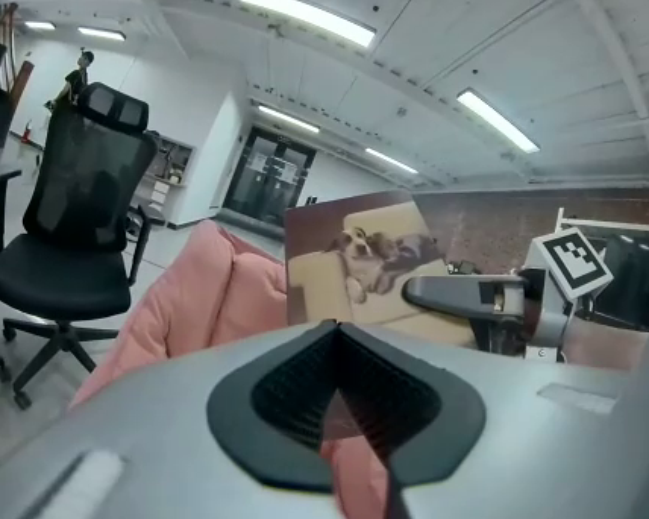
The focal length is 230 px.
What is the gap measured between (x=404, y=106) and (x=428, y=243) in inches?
137.32

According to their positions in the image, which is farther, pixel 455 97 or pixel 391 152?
pixel 391 152

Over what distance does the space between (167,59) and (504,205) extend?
249.75 inches

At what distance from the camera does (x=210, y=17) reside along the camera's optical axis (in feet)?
5.084

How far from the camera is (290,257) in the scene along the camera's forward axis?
235 mm

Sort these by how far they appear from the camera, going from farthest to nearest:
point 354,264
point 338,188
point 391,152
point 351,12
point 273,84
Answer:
1. point 338,188
2. point 391,152
3. point 273,84
4. point 351,12
5. point 354,264

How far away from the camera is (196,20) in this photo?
5.883 feet

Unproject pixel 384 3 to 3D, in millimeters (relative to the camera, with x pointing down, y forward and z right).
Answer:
(-2174, 1174, 509)

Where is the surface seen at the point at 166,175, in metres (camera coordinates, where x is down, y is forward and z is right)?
(-1.158, 2.899, -2.401)

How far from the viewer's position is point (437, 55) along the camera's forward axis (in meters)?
1.577

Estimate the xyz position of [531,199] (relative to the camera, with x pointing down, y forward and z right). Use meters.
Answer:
(-0.828, 2.869, 3.417)

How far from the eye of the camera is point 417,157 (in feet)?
14.335

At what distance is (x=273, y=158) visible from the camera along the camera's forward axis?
15.411ft

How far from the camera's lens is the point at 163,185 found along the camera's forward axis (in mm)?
2700

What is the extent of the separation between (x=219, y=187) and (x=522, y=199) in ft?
19.526

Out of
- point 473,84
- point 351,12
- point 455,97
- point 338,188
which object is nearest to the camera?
point 351,12

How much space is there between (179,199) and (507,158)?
5.095 meters

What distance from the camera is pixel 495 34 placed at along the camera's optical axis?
3.399ft

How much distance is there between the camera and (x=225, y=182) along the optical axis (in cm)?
469.4

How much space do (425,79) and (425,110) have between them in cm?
46.4

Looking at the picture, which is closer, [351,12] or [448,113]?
[351,12]

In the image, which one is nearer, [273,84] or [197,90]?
[197,90]

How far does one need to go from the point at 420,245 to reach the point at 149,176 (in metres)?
3.774
